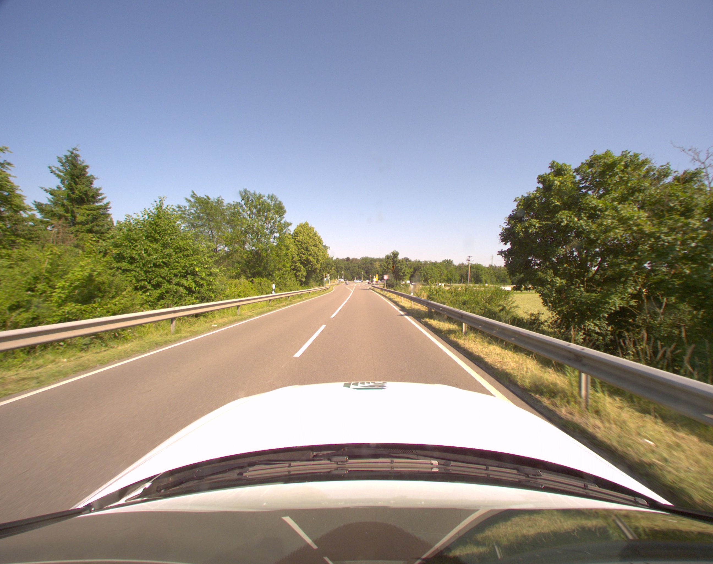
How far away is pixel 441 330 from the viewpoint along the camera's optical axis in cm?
809

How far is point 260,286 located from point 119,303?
1493 cm

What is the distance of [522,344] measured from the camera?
14.1 ft

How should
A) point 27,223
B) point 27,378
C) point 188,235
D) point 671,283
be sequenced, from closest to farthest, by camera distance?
point 27,378
point 671,283
point 188,235
point 27,223

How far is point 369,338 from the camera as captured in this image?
7.03 metres

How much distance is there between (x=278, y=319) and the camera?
11.0 metres

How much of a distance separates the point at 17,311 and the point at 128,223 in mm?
5784

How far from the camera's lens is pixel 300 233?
36.9 metres

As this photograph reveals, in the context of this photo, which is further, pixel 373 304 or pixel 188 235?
pixel 373 304

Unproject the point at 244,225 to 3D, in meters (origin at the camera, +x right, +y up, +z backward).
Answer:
(-9.51, 4.35, -21.62)

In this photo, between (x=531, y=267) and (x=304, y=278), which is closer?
(x=531, y=267)

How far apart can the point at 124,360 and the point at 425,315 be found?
9514 millimetres

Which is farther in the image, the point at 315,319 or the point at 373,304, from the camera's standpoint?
the point at 373,304

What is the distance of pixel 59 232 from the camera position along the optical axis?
2513 centimetres

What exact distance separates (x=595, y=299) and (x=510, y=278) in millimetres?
3643

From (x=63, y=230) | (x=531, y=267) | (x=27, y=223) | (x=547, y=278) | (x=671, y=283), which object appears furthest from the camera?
(x=63, y=230)

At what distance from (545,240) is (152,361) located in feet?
35.7

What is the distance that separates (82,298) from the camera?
7.59 metres

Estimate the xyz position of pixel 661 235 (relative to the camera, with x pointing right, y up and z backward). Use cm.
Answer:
(595, 89, -530)

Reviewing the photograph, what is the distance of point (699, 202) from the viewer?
557 cm

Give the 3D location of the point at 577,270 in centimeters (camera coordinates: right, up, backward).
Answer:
(731, 34, -903)

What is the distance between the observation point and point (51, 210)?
25009 millimetres

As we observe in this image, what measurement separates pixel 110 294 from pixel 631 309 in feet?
53.7
